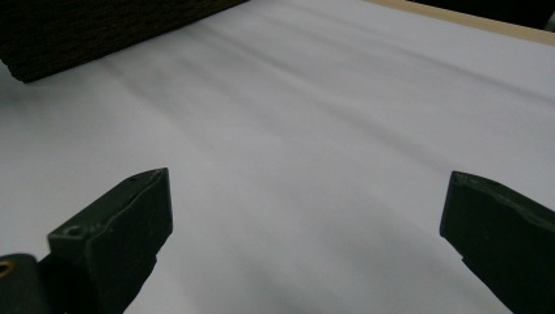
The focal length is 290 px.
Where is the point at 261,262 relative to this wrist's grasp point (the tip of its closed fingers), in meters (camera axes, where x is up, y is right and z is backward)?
(-0.057, -0.018, -0.059)

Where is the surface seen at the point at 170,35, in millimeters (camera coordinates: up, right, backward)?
(170, -149, -397)

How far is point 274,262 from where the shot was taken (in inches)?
6.72

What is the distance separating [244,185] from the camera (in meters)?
0.211

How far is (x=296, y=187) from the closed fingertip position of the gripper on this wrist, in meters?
0.095

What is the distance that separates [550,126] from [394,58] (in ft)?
0.496

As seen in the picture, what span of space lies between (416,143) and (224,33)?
29.2 centimetres

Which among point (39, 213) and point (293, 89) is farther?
point (293, 89)

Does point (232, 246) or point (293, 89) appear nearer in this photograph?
point (232, 246)

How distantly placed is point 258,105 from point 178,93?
9.0cm

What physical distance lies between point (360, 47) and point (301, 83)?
3.88 inches

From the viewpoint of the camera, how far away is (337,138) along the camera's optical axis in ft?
0.778

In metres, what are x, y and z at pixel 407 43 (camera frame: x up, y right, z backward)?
(0.134, 0.155, -0.335)

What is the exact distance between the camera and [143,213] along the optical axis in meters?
0.072

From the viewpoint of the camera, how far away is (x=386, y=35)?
1.157 ft

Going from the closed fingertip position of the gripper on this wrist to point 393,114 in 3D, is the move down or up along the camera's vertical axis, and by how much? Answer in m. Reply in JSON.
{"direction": "up", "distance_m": 0.044}

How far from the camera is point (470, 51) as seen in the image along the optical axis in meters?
0.314

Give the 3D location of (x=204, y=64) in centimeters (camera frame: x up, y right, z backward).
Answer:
(10.9, -8.5, -33.5)

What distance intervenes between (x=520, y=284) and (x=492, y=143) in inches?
7.68

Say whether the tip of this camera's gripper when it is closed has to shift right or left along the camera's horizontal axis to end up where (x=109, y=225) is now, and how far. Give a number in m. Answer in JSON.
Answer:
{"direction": "left", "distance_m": 0.044}

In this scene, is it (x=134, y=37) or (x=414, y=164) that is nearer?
(x=414, y=164)

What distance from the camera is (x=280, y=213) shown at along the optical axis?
0.632 feet

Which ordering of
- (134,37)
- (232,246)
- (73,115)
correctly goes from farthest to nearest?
1. (134,37)
2. (73,115)
3. (232,246)

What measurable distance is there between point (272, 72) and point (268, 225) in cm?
18.6

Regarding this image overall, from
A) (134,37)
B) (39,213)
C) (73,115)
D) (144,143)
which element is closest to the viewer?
(39,213)

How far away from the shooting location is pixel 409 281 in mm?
157

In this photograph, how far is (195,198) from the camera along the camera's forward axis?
0.678 ft
